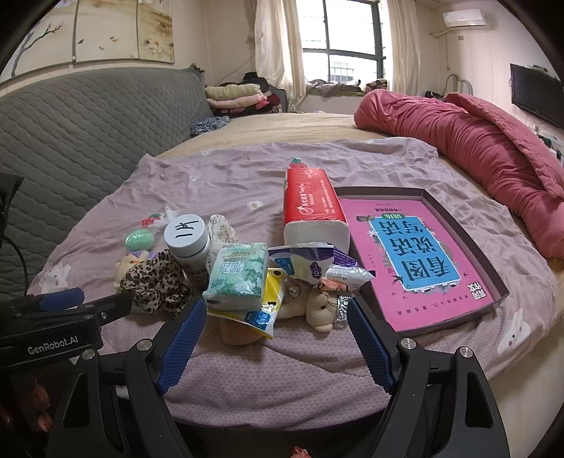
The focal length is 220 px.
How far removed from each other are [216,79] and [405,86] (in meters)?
2.51

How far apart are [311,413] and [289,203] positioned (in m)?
0.24

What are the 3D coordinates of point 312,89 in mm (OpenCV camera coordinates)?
(445, -1999, 2341)

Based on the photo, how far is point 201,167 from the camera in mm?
637

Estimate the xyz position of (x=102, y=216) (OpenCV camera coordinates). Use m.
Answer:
(-0.479, -0.067, 0.447)

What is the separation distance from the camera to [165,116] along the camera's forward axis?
975 millimetres

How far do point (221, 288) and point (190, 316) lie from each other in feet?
0.28

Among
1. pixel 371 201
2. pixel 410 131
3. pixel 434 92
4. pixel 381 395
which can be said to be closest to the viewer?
pixel 381 395

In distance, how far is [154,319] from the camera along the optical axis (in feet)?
0.75

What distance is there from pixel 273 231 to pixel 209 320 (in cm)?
18.2

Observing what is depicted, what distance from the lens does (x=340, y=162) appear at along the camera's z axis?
57.6cm

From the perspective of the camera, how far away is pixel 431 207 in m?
0.37

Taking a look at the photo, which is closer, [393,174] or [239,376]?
[239,376]

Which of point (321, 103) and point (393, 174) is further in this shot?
point (321, 103)

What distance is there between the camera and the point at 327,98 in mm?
2413

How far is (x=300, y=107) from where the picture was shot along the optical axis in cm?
247.4

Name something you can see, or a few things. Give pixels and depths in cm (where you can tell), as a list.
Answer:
- flat box (423, 256): 28.0 cm
- red tissue block (312, 208): 25.1 cm
- rolled red quilt (475, 148)
- bed (246, 369): 19.1 cm

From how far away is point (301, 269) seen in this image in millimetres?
205
